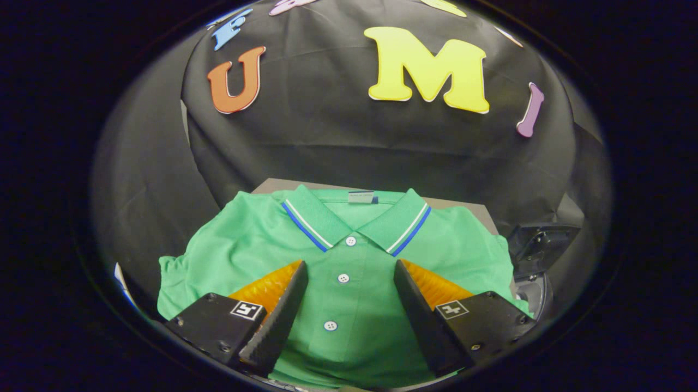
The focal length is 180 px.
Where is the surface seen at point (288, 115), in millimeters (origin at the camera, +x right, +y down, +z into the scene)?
(-208, -299, 469)

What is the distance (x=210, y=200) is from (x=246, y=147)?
16.91 inches

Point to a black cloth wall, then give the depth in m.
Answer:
(337,141), 0.521 m

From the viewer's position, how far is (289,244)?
0.566 feet

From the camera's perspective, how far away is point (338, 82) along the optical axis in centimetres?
38.2

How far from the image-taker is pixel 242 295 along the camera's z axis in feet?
0.25

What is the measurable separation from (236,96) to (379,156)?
23.23 inches

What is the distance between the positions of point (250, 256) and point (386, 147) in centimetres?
49.1

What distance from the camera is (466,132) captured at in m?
0.43

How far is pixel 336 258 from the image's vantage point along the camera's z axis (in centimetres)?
15.7

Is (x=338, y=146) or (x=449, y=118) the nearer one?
(x=449, y=118)

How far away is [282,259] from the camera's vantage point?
0.506 feet

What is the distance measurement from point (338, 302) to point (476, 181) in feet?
2.21

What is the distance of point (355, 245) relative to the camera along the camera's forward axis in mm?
170

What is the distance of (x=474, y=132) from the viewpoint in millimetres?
421

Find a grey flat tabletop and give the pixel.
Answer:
(469, 205)

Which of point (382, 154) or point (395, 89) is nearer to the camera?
point (395, 89)

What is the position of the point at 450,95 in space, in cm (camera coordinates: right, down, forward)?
(26.8, -33.0, 34.7)

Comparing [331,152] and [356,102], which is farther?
[331,152]
